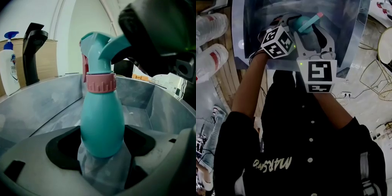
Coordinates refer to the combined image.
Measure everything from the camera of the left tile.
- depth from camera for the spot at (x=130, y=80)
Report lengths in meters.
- 0.206 meters or so.
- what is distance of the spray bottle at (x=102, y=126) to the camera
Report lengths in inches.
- Roughly 2.1 inches.
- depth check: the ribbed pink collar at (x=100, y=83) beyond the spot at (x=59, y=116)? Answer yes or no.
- no
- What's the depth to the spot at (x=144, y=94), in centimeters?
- It's about 20.2 centimeters away.
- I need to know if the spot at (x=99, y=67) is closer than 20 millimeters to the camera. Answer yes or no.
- no
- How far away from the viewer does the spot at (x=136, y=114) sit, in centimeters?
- Maybe 20.2 centimeters.
